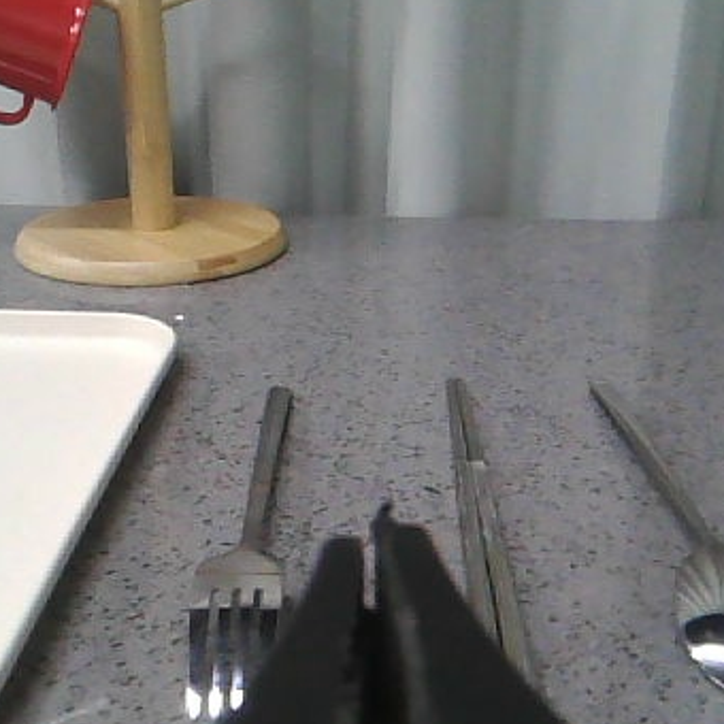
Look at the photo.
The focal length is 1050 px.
Which way, right or left, should the view swing so the shot moves off the fork seen at (239, 582) and onto the shiny spoon handle seen at (688, 516)?
A: left
B: right
B
Suppose the shiny spoon handle seen at (688, 516) is to be moved into the fork seen at (239, 582)'s column of the photo. Is the needed shift toward the right?
A: yes
B: no
B
